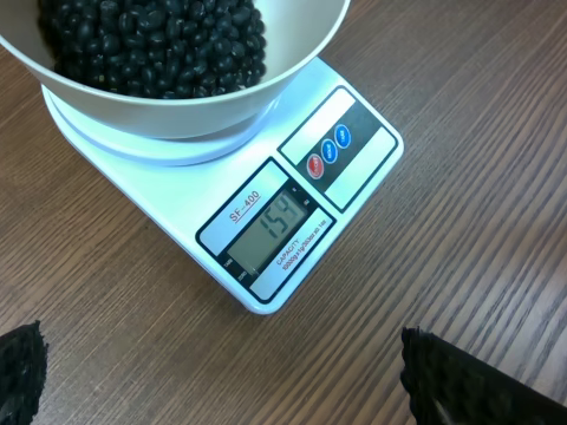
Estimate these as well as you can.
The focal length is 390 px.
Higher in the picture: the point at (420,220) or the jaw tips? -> The point at (420,220)
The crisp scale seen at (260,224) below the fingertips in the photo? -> No
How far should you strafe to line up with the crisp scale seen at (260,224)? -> 1.6 centimeters to the right
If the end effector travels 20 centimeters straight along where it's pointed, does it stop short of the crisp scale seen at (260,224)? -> No
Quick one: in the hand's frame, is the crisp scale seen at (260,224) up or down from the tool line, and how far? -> 3.0 centimeters down
